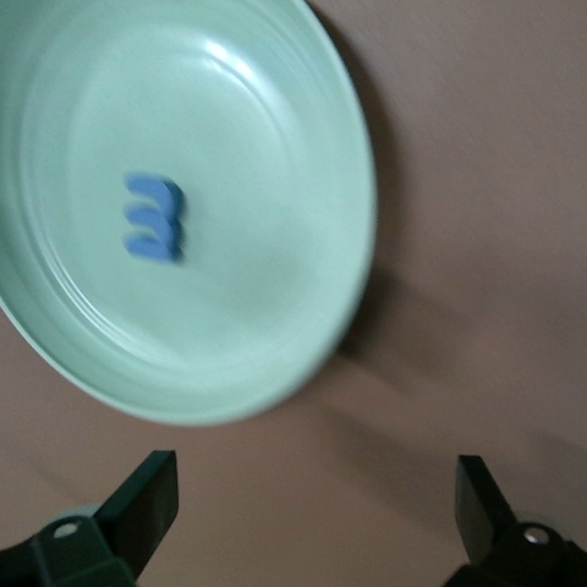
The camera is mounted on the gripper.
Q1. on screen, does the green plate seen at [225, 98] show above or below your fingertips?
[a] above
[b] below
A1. [a] above

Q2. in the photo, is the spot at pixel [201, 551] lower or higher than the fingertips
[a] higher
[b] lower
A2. [b] lower

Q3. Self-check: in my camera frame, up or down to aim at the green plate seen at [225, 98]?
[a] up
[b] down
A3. [a] up

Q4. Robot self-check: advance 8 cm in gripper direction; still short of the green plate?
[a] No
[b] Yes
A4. [a] No

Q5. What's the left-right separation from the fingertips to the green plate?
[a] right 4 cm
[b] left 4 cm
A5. [b] left 4 cm

